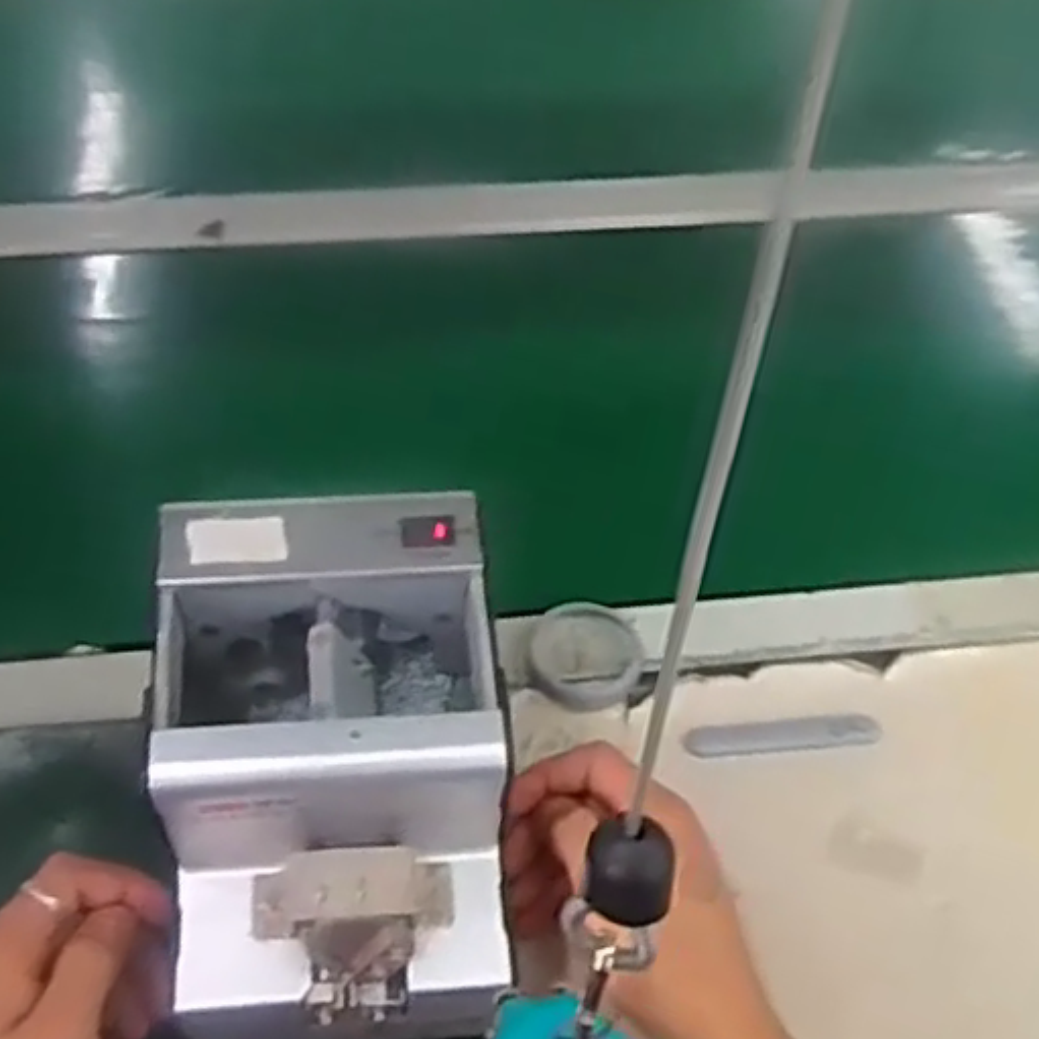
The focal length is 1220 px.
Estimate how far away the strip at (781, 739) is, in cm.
59.7
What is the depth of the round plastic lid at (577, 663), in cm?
61.6
